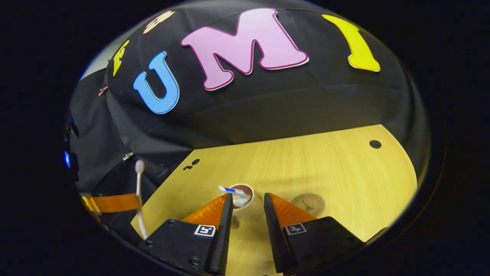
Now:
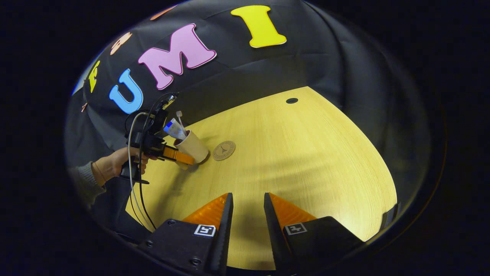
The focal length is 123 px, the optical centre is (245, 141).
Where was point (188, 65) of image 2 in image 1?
[263, 63]
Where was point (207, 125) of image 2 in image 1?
[270, 156]
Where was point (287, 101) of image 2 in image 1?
[370, 143]
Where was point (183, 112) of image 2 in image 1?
[234, 128]
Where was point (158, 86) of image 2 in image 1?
[206, 85]
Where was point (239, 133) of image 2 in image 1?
[328, 184]
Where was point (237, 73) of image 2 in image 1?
[327, 93]
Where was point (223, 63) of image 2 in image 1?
[313, 75]
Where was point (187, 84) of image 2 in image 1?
[253, 92]
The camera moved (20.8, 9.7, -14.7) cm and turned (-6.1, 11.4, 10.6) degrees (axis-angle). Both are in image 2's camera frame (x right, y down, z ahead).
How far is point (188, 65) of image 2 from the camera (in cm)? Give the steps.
Match in image 1: (263, 63)
Lens distortion: too large to triangulate
Estimated depth ≈ 42.1 cm
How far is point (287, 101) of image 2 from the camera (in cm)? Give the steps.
Match in image 1: (370, 143)
Lens distortion: too large to triangulate
Estimated depth ≈ 48.5 cm
